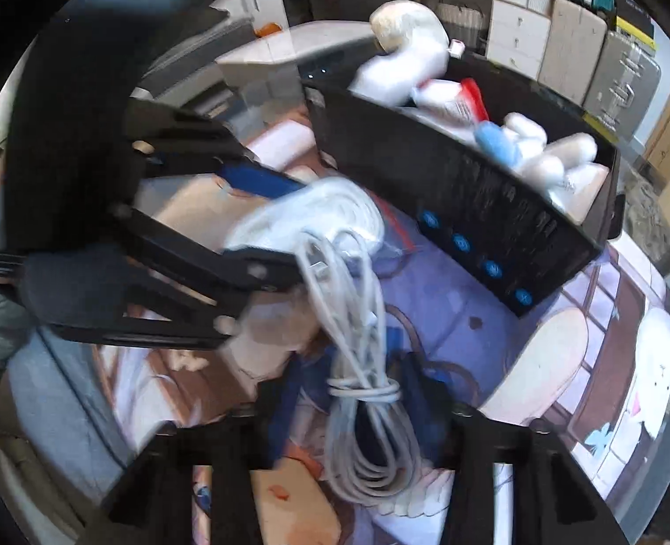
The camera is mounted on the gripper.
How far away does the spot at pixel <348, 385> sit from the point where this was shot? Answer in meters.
I'd say 0.106 m.

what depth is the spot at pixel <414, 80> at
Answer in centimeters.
The spot at pixel <414, 80> sits about 14.4 cm away.

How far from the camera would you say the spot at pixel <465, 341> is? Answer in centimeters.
Somewhere near 12.4 cm.

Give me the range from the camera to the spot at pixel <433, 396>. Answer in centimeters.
I'd say 8.1 cm.

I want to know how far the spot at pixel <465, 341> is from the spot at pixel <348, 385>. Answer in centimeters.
Straight line: 6.6 cm.

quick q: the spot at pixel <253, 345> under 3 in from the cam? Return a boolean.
false

